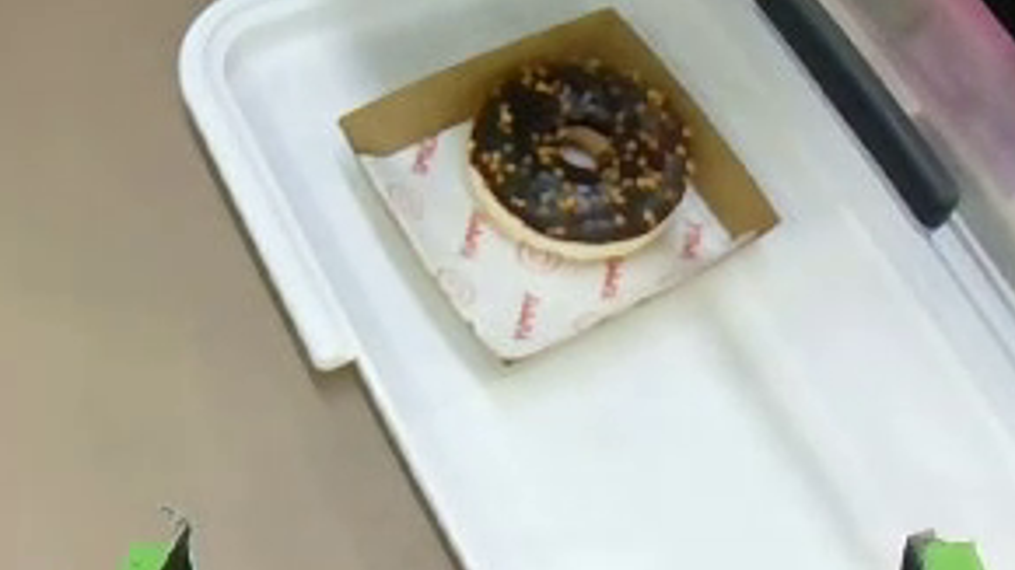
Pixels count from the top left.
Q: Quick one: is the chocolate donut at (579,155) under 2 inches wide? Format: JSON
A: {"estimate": false}
